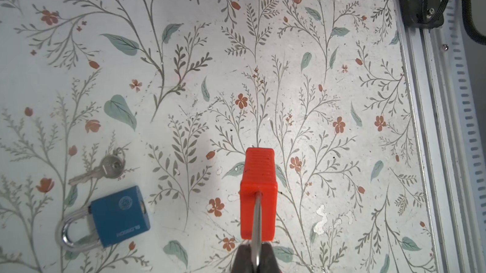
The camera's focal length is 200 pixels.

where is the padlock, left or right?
left

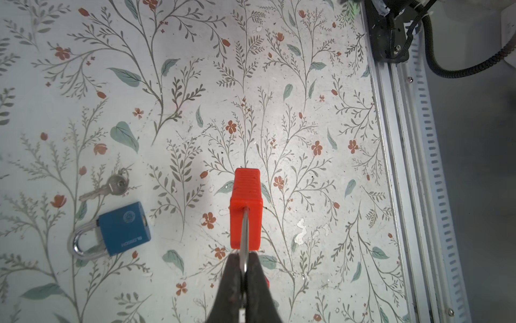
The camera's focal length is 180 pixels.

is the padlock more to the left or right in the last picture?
left

